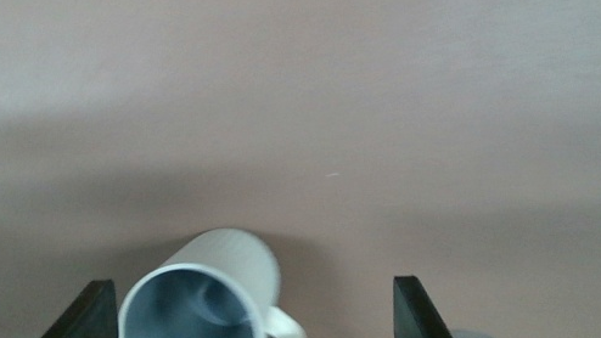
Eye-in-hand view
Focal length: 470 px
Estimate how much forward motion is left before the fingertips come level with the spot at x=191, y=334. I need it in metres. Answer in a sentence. That'd be 0.132 m.
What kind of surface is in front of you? A plain, smooth, greyish-beige surface
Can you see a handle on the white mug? Yes
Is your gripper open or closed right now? Open
